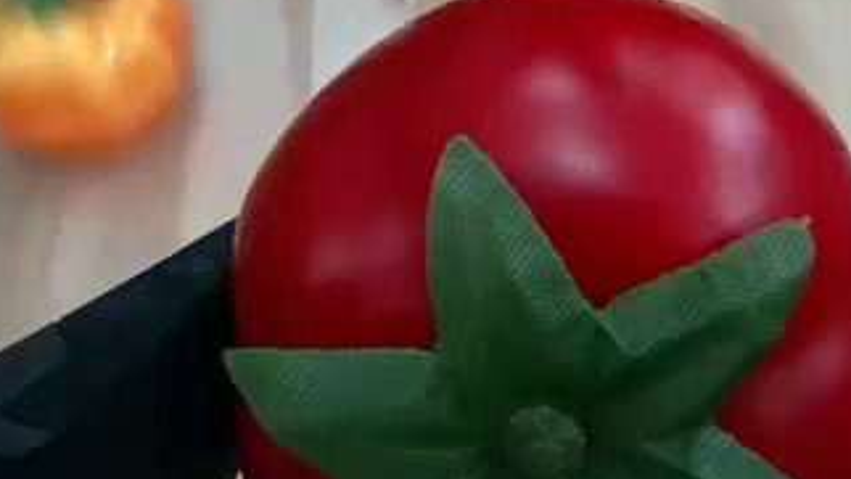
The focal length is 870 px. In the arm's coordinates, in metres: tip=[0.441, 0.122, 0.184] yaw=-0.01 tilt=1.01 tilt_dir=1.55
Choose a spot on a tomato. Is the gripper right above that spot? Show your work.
Tomato: pixel (566, 281)
Going straight down, the gripper lands at: (570, 262)
Error right in the image ≈ -0.005 m
Error up in the image ≈ -0.022 m
Image right, in the arm's axes = (cos(yaw), sin(yaw)) = (cos(-0.01), sin(-0.01)) = (1.000, -0.010)
Image up, in the arm's axes = (-sin(yaw), cos(yaw)) = (0.010, 1.000)
Move = error right × image right + error up × image up = -0.005 × (1.000, -0.010) + (-0.022) × (0.010, 1.000) = (-0.005, -0.022) m
Target = tip + move = (0.441, 0.122) + (-0.005, -0.022) = (0.436, 0.100) m
Distance to move = √((-0.005)² + (-0.022)²) = 0.023 m
Lined up (within 0.02 m)? 0.023 ≥ 0.02, so no
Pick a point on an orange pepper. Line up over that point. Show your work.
Orange pepper: pixel (75, 46)
Going straight down, the gripper lands at: (570, 262)
Error right in the image ≈ -0.147 m
Error up in the image ≈ 0.141 m
Image right, in the arm's axes = (cos(yaw), sin(yaw)) = (cos(-0.01), sin(-0.01)) = (1.000, -0.010)
Image up, in the arm's axes = (-sin(yaw), cos(yaw)) = (0.010, 1.000)
Move = error right × image right + error up × image up = -0.147 × (1.000, -0.010) + 0.141 × (0.010, 1.000) = (-0.146, 0.142) m
Target = tip + move = (0.441, 0.122) + (-0.146, 0.142) = (0.295, 0.264) m
Distance to move = √((-0.146)² + 0.142²) = 0.204 m
Already lined up (within 0.02 m)? 0.204 ≥ 0.02, so no
